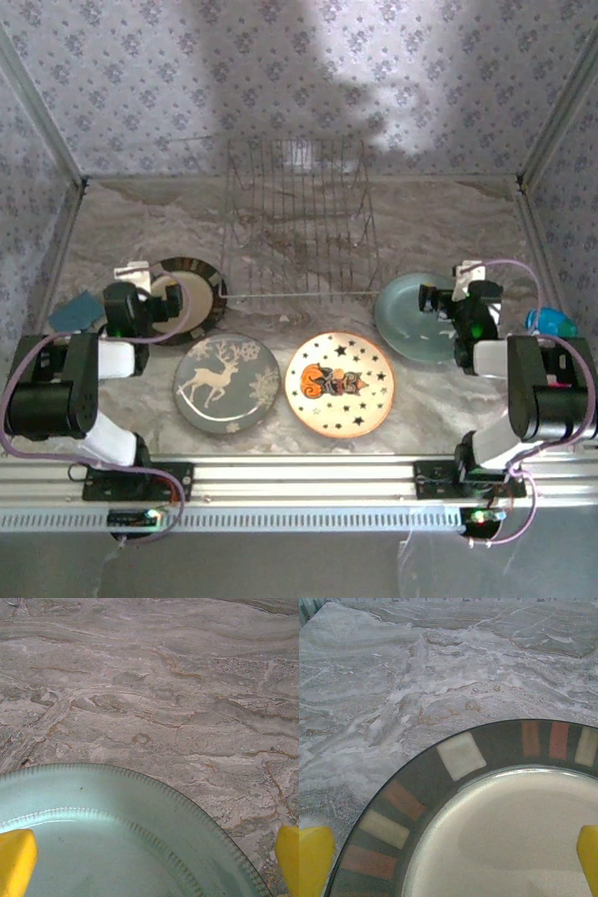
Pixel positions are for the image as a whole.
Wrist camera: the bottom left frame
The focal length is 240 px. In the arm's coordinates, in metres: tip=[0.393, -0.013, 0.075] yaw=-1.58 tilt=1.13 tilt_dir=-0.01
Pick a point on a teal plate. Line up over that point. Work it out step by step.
Teal plate: pixel (97, 834)
Where the gripper would land: (157, 873)
Offset right in the image ≈ -0.037 m
Offset up in the image ≈ 0.022 m
Image right, in the arm's axes = (cos(yaw), sin(yaw)) = (cos(-1.58), sin(-1.58)) = (-0.009, -1.000)
Image up, in the arm's axes = (-sin(yaw), cos(yaw)) = (1.000, -0.009)
Move = offset right × image right + offset up × image up = -0.037 × (-0.009, -1.000) + 0.022 × (1.000, -0.009) = (0.022, 0.037) m
Target = tip + move = (0.393, -0.013) + (0.022, 0.037) = (0.415, 0.024) m
Distance to move = √(0.022² + 0.037²) = 0.043 m
Lined up before the move (within 0.02 m)? 0.043 ≥ 0.02, so no
